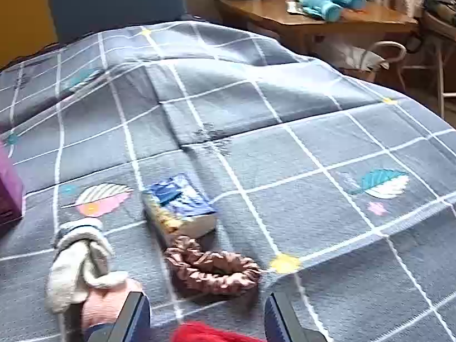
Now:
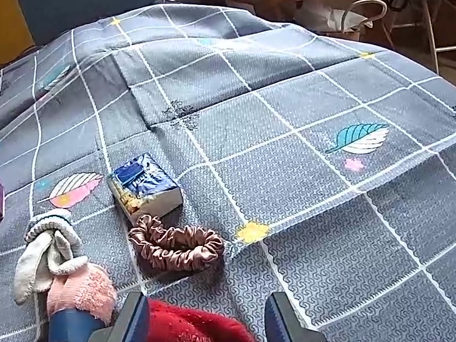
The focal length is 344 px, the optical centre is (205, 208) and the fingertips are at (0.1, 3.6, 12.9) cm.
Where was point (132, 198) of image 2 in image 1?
[170, 218]
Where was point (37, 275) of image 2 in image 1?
[75, 286]
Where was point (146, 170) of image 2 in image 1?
[183, 191]
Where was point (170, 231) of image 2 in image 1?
[207, 254]
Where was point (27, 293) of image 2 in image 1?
[65, 304]
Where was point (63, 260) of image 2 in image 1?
[100, 273]
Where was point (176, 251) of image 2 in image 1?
[213, 275]
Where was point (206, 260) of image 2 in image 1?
[245, 287]
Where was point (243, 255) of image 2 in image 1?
[278, 285]
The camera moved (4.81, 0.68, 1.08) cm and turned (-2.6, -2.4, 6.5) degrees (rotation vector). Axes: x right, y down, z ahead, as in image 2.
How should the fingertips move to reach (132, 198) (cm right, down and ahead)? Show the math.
In image 1: (170, 218)
Lens distortion: small
Without the rotation = (170, 218) rotated by (2.6, 2.4, -6.5) degrees = (185, 205)
Disparity in x = 185 - 132 = 53 px
Pixels from centre = 185 - 205 = -20 px
Depth = (focal length * move right - pixels from centre * move ahead) / disparity = (344 * 4.81 - (-20) * 1.08) / 53 = (1654.64 - (-21.6)) / 53 = 1676.24 / 53 = 31.6 cm
Right of the camera = (x - centre x) * depth / focal length = (132 - 205) * 31.6 / 344 = -6.7 cm
Down from the camera = (y - centre y) * depth / focal length = (198 - 208) * 31.6 / 344 = -0.9 cm
Offset = (right, down, depth) - fingertips = (-6.7, -0.9, 31.6) - (0.1, 3.6, 12.9) = (-6.8, -4.5, 18.7) cm
If I closed now, would that point be between the fingertips? no
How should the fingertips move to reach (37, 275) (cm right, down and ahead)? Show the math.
In image 1: (75, 286)
Lens distortion: too large to triangulate
Estimated depth ~ 24.5 cm
Right of the camera ~ -13.3 cm
Down from the camera ~ 5.3 cm
Offset = (right, down, depth) - fingertips = (-13.3, 5.3, 24.5) - (0.1, 3.6, 12.9) = (-13.4, 1.7, 11.6) cm
If I closed now, would that point be between the fingertips? no
